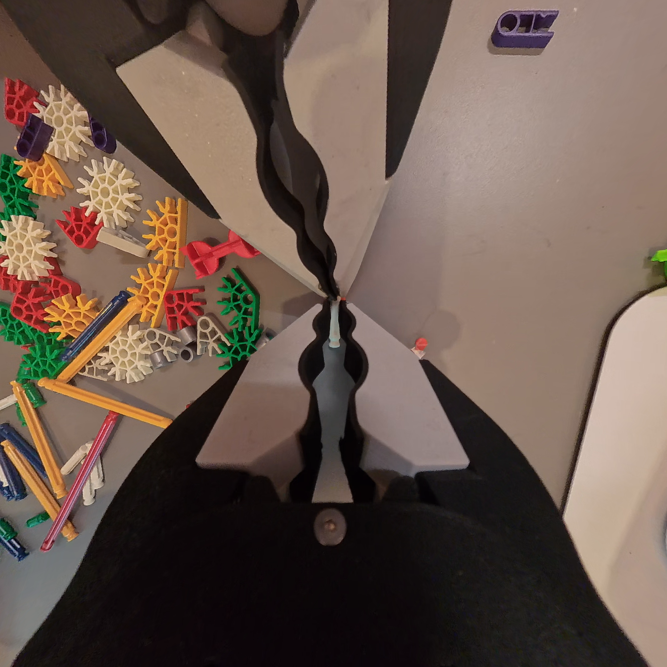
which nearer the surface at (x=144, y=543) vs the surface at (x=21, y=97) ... the surface at (x=144, y=543)
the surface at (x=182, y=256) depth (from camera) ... 16.3 cm
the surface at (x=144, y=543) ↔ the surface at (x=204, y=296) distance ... 13.8 cm
